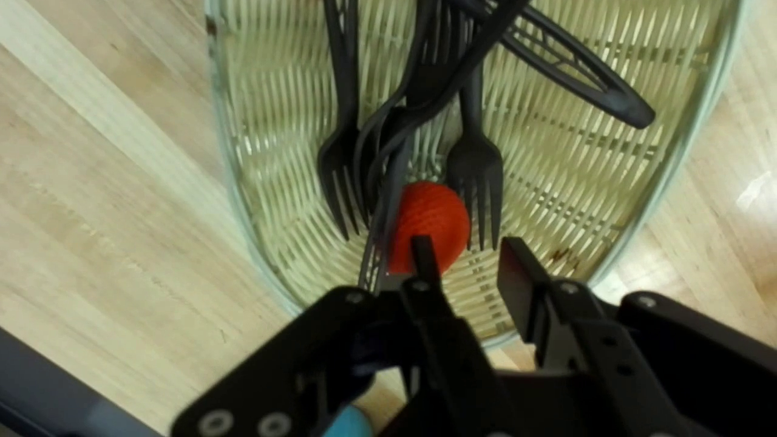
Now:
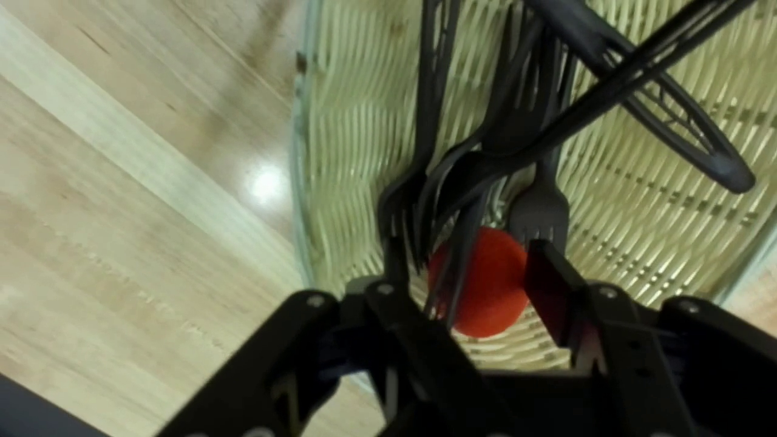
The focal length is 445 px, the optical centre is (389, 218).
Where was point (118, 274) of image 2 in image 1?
[63, 206]
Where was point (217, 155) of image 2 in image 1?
[157, 98]
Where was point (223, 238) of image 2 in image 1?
[162, 179]
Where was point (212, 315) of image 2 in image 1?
[151, 253]
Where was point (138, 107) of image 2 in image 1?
[83, 44]
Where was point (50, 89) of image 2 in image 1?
out of view
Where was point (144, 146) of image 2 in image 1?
[88, 83]
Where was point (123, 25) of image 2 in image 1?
out of view
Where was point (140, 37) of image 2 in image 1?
out of view
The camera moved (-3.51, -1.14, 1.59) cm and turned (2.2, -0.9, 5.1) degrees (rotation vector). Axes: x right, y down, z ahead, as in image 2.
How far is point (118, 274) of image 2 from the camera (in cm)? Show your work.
Same point in image 1: (63, 206)
Lens distortion: small
Corrected for the turn = (63, 206) rotated by (-2.2, 0.9, -5.1) degrees = (74, 252)
Disparity in x = 74 - 118 = -44 px
Pixels from centre = 74 - 389 = -315 px
Depth = (focal length * move right - pixels from centre * move ahead) / disparity = (445 * (-3.51) - (-315) * 1.59) / (-44) = (-1561.95 - (-500.85)) / (-44) = -1061.1 / (-44) = 24.1 cm
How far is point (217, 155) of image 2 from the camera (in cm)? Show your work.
Same point in image 1: (157, 98)
Lens distortion: small
Corrected for the turn = (157, 98) rotated by (-2.2, 0.9, -5.1) degrees = (159, 137)
Disparity in x = 159 - 217 = -58 px
Pixels from centre = 159 - 389 = -230 px
Depth = (focal length * move right - pixels from centre * move ahead) / disparity = (445 * (-3.51) - (-230) * 1.59) / (-58) = (-1561.95 - (-365.7)) / (-58) = -1196.25 / (-58) = 20.6 cm
